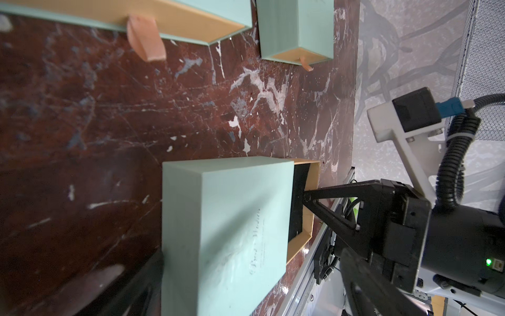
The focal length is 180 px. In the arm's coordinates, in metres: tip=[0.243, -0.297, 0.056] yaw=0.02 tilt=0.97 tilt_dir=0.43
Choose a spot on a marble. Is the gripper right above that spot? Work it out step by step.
Marble: pixel (100, 114)
Where the gripper would land: (241, 252)
Error right in the picture ≈ -0.048 m
Error up in the picture ≈ 0.070 m
Picture right, in the arm's axes = (cos(yaw), sin(yaw)) = (cos(0.02), sin(0.02)) = (1.000, 0.020)
Picture up, in the arm's axes = (-sin(yaw), cos(yaw)) = (-0.020, 1.000)
Move = error right × picture right + error up × picture up = -0.048 × (1.000, 0.020) + 0.070 × (-0.020, 1.000) = (-0.049, 0.069) m
Goal = tip + move = (0.243, -0.297) + (-0.049, 0.069) = (0.194, -0.228) m
Length of the move = √((-0.049)² + 0.069²) = 0.085 m
Lined up (within 0.02 m)? 0.085 ≥ 0.02, so no
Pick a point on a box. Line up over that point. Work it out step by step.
Box: pixel (295, 23)
Where the gripper would land: (241, 252)
Error right in the picture ≈ 0.062 m
Error up in the picture ≈ 0.137 m
Picture right, in the arm's axes = (cos(yaw), sin(yaw)) = (cos(0.02), sin(0.02)) = (1.000, 0.020)
Picture up, in the arm's axes = (-sin(yaw), cos(yaw)) = (-0.020, 1.000)
Move = error right × picture right + error up × picture up = 0.062 × (1.000, 0.020) + 0.137 × (-0.020, 1.000) = (0.059, 0.138) m
Goal = tip + move = (0.243, -0.297) + (0.059, 0.138) = (0.302, -0.159) m
Length of the move = √(0.059² + 0.138²) = 0.150 m
Lined up before the move (within 0.02 m)? 0.150 ≥ 0.02, so no
